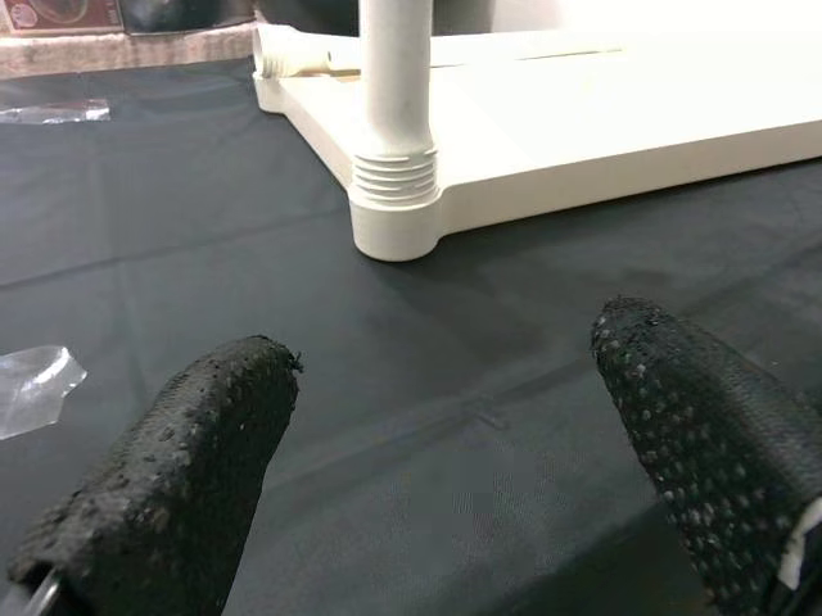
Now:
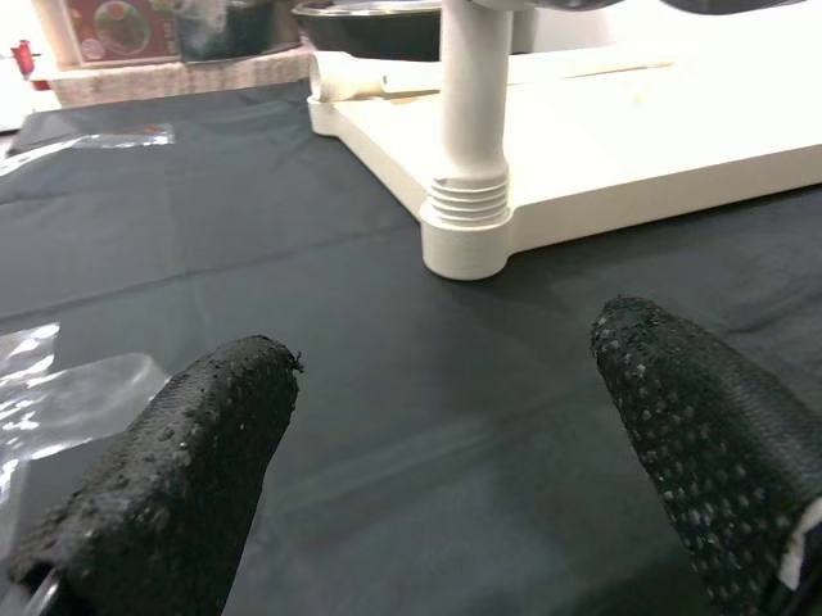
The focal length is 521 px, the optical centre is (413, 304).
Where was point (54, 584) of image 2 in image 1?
on the gripper
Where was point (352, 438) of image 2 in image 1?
hidden
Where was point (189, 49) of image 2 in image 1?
[132, 19]
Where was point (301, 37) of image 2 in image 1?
[254, 11]
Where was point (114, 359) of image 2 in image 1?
[27, 350]
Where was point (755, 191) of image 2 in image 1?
[692, 174]
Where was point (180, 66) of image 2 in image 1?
[123, 37]
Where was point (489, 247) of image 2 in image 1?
[419, 227]
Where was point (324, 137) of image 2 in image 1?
[270, 115]
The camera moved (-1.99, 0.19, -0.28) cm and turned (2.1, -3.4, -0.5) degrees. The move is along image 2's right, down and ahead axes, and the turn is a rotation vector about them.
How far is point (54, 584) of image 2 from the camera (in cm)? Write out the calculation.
Match in image 1: it moves with the camera, so can't triangulate
Depth by eye ≈ 5.1 cm
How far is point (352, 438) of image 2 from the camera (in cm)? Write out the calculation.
Match in image 1: hidden, so can't triangulate
Depth by eye ≈ 21.3 cm
